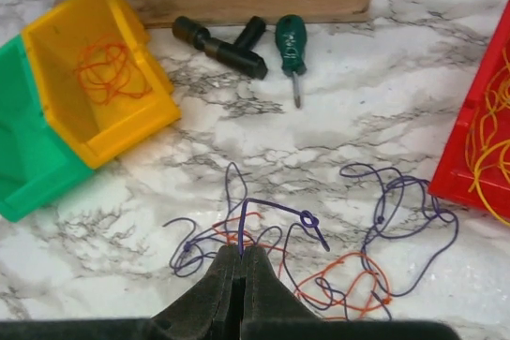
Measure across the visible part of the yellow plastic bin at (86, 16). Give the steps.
Actual size ≈ 12.6 cm
Opposite edges: (42, 106), (146, 43)
Size in the image = sqrt((146 - 42)^2 + (106 - 43)^2) = 122 px
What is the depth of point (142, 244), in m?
0.401
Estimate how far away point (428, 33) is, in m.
0.362
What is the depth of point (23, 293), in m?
0.433
